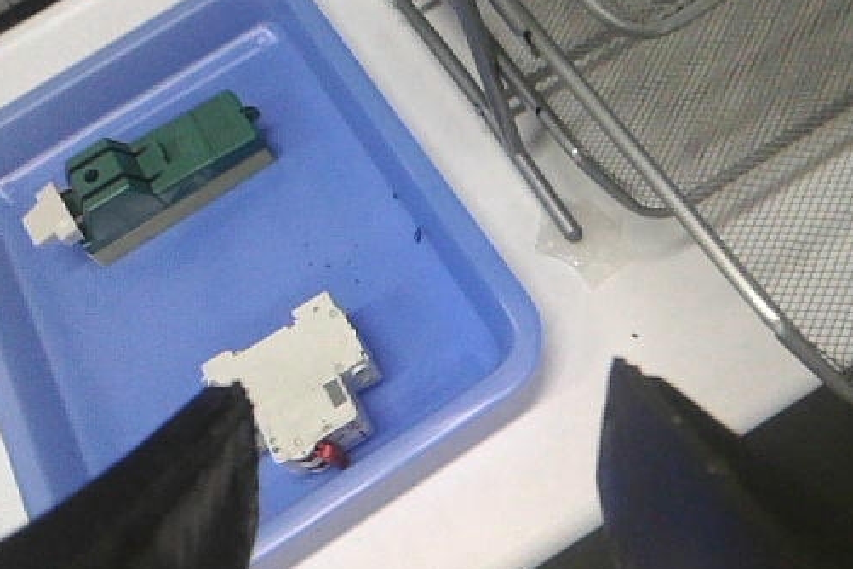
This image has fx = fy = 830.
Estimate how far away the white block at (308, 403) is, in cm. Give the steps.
Actual size ≈ 6.3 cm
Endpoints: (268, 336), (333, 444)
Apparent size = √((333 − 268)² + (444 − 336)²) = 126 px
Depth = focal length × actual size ÷ apparent size = 830 × 6.3 ÷ 126 = 41.5 cm
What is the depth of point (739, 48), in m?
0.458
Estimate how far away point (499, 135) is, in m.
0.459
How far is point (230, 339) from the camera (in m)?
0.454
